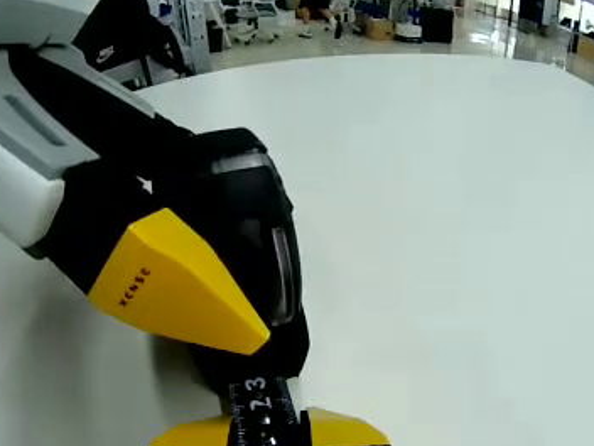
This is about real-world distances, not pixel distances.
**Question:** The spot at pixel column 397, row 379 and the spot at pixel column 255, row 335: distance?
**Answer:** 3.0 inches

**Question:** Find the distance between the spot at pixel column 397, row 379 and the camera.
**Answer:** 5.4 inches

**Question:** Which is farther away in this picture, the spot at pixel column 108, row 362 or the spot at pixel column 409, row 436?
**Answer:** the spot at pixel column 108, row 362

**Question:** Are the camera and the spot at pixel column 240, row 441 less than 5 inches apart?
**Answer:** yes

